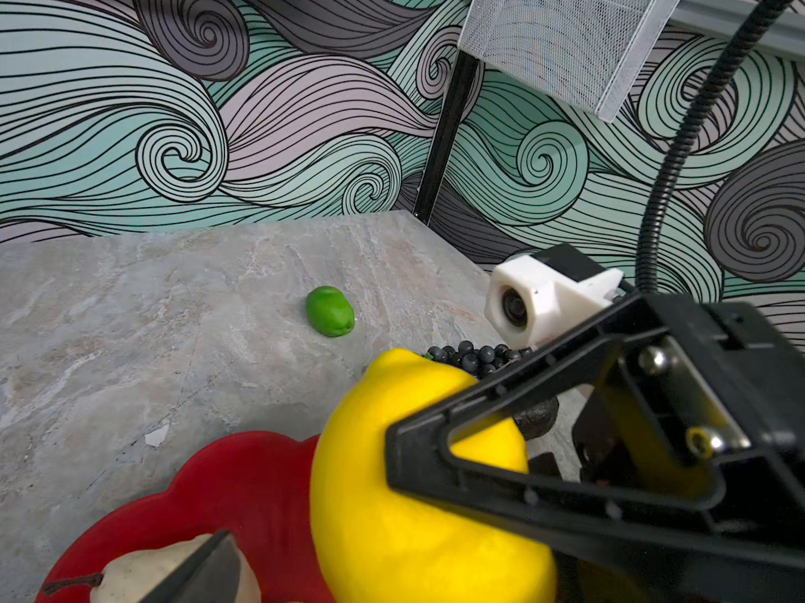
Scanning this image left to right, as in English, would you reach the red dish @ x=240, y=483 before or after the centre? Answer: before
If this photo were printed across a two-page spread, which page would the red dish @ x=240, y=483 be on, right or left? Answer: left
